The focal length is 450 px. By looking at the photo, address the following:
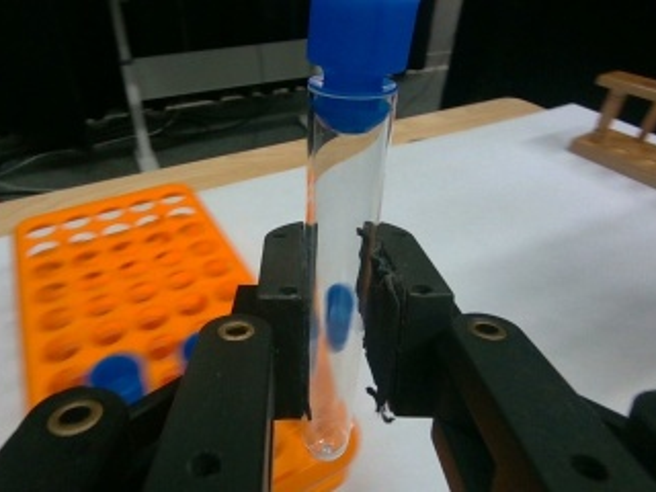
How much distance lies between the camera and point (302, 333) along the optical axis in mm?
79

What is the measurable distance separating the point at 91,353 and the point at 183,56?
162.5cm

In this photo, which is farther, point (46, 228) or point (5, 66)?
point (5, 66)

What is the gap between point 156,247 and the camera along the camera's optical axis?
0.28 meters

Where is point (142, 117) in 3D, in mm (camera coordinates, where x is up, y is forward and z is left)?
(475, 1600, 689)

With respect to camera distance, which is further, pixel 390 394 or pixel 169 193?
pixel 169 193

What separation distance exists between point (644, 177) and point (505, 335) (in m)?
0.51

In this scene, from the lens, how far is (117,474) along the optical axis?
5.4cm

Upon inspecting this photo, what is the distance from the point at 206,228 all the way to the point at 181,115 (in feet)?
6.45

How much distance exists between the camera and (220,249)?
0.28 meters

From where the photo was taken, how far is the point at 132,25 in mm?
1639

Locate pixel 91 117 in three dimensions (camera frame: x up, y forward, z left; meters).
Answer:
(0.570, 1.897, 1.054)

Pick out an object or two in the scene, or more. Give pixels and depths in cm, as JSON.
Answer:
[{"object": "blue cap", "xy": [359, 42], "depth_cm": 5.7}, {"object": "orange rack", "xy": [113, 277], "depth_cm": 25.4}]

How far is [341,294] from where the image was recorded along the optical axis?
3.25 inches

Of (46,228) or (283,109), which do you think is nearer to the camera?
(46,228)

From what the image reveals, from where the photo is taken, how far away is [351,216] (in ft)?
0.24

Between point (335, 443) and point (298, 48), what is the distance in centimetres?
189.7

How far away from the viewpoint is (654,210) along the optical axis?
0.44 m
